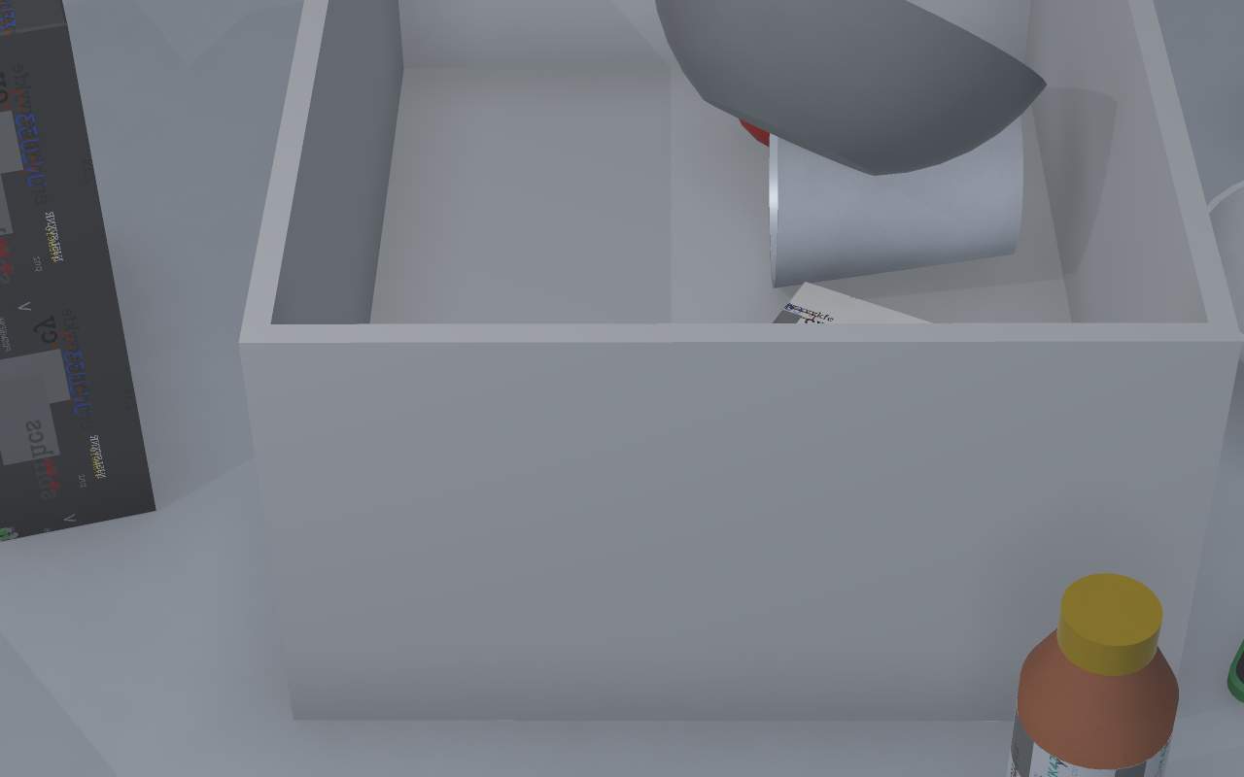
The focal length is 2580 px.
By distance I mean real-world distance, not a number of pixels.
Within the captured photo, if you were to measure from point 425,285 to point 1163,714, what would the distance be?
0.399m

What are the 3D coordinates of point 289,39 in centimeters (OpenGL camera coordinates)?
(-15.5, 16.3, -120.2)

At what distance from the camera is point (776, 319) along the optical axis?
99.8cm

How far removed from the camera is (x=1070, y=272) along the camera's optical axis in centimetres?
103.9

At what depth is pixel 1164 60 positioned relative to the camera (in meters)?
0.879

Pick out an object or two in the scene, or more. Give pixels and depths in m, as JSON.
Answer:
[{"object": "bowl", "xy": [850, 77], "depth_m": 0.879}]

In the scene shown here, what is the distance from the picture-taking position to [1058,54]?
1069 mm

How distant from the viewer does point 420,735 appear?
2.884 feet

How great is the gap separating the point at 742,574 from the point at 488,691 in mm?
102

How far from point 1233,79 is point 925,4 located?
14.6 cm

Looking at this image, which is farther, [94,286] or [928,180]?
[928,180]

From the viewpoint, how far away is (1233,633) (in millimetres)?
910

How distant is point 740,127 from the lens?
113.9 centimetres

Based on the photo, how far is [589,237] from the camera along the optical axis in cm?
108.1

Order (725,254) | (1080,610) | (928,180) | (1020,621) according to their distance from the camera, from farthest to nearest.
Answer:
(725,254) > (928,180) > (1020,621) > (1080,610)

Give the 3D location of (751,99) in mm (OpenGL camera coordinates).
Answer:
(46, 101, -904)

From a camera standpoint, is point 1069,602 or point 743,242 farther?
point 743,242

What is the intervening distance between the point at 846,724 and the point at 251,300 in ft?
0.835
